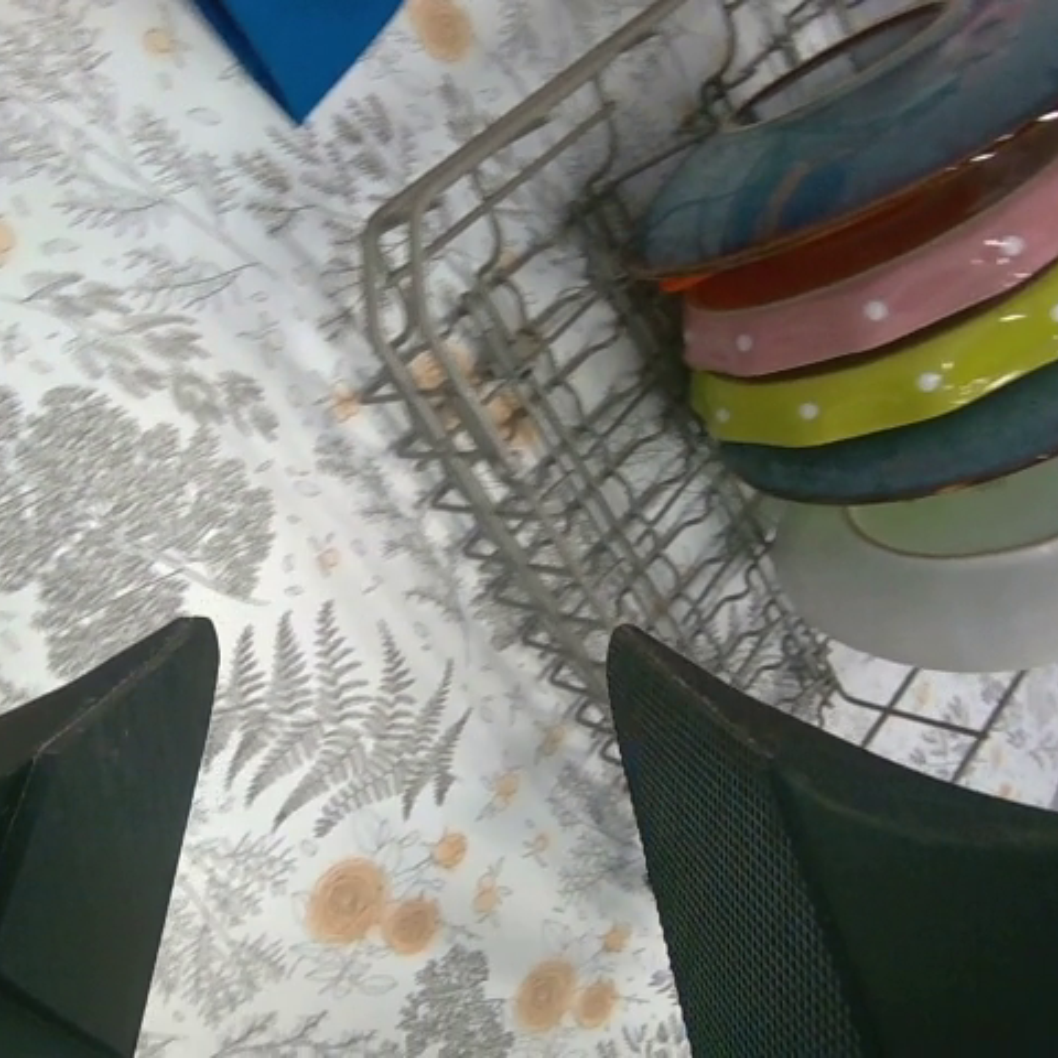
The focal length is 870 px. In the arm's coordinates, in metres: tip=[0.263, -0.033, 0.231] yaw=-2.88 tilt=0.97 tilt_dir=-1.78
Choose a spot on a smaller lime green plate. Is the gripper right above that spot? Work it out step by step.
Smaller lime green plate: at (1039, 325)
Spot straight below the gripper: (97, 560)
Gap right in the image ≈ 0.286 m
Gap up in the image ≈ 0.090 m
Image right, in the arm's axes = (cos(yaw), sin(yaw)) = (cos(-2.88), sin(-2.88)) = (-0.966, -0.259)
Image up, in the arm's axes = (-sin(yaw), cos(yaw)) = (0.259, -0.966)
Move = gap right × image right + gap up × image up = 0.286 × (-0.966, -0.259) + 0.090 × (0.259, -0.966) = (-0.253, -0.161) m
Target = tip + move = (0.263, -0.033) + (-0.253, -0.161) = (0.010, -0.194) m
Length of the move = √((-0.253)² + (-0.161)²) = 0.300 m
Lined up (within 0.02 m)? 0.300 ≥ 0.02, so no
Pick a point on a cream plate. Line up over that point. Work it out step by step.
Cream plate: at (1006, 574)
Spot straight below the gripper: (97, 560)
Gap right in the image ≈ 0.352 m
Gap up in the image ≈ -0.007 m
Image right, in the arm's axes = (cos(yaw), sin(yaw)) = (cos(-2.88), sin(-2.88)) = (-0.966, -0.259)
Image up, in the arm's axes = (-sin(yaw), cos(yaw)) = (0.259, -0.966)
Move = gap right × image right + gap up × image up = 0.352 × (-0.966, -0.259) + (-0.007) × (0.259, -0.966) = (-0.342, -0.084) m
Target = tip + move = (0.263, -0.033) + (-0.342, -0.084) = (-0.079, -0.117) m
Length of the move = √((-0.342)² + (-0.084)²) = 0.352 m
Lined up to begin with (within 0.02 m)? 0.352 ≥ 0.02, so no
